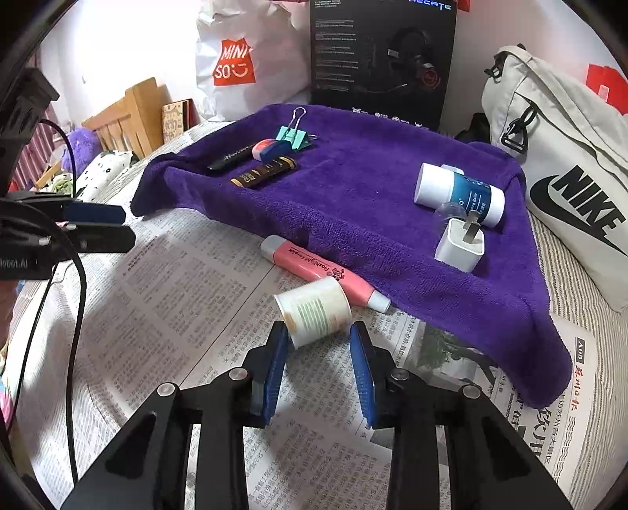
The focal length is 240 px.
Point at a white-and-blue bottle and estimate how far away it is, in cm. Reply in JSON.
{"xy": [457, 193], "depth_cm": 15.7}
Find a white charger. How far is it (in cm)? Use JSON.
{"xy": [459, 244], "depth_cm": 12.4}
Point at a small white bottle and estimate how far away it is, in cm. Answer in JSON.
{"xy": [314, 311], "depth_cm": 11.3}
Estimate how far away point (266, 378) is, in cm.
7.4
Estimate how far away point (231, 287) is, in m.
0.15
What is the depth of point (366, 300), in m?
0.13
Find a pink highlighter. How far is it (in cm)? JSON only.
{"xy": [322, 272], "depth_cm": 13.8}
